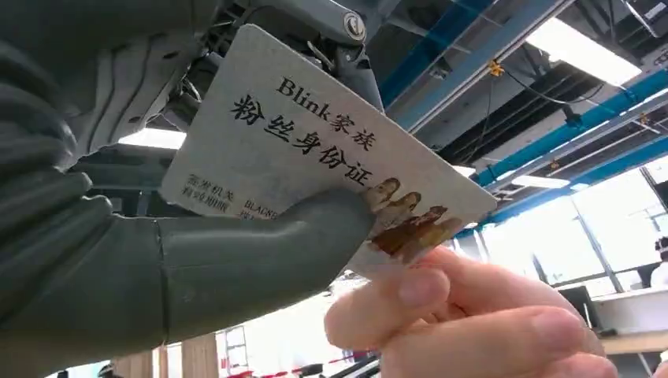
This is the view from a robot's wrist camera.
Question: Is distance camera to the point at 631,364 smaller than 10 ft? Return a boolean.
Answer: True

